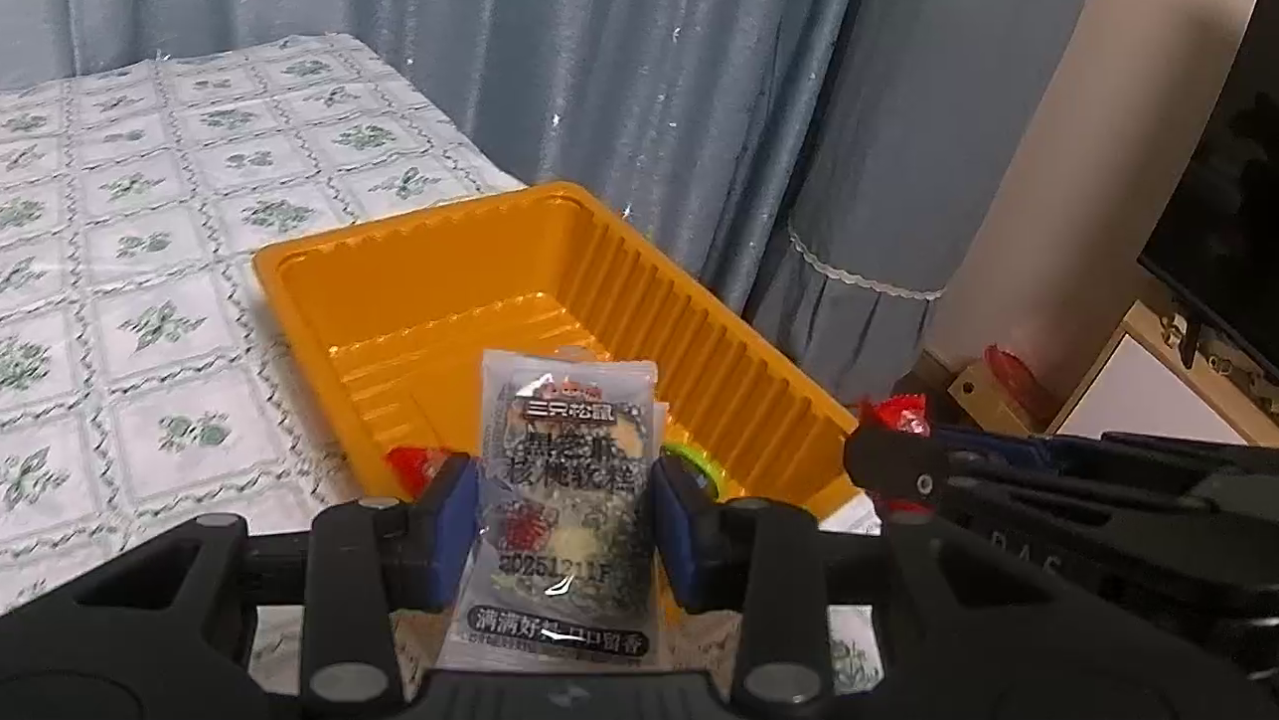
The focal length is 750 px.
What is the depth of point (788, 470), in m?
0.357
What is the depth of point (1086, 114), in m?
1.156
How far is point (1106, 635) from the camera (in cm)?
5.6
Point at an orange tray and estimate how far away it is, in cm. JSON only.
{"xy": [390, 313], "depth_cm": 42.5}
